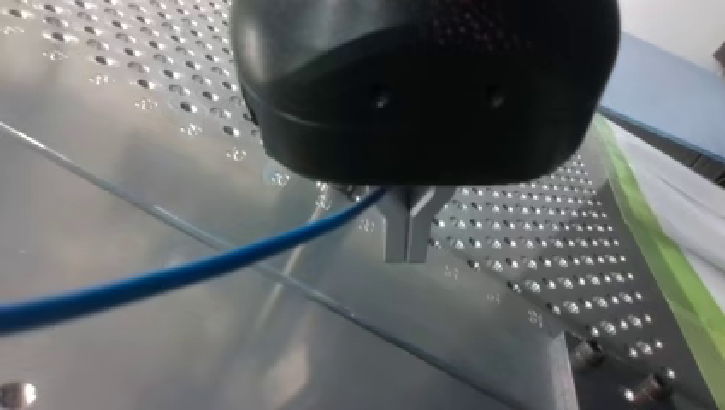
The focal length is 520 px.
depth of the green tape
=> 29.9 cm
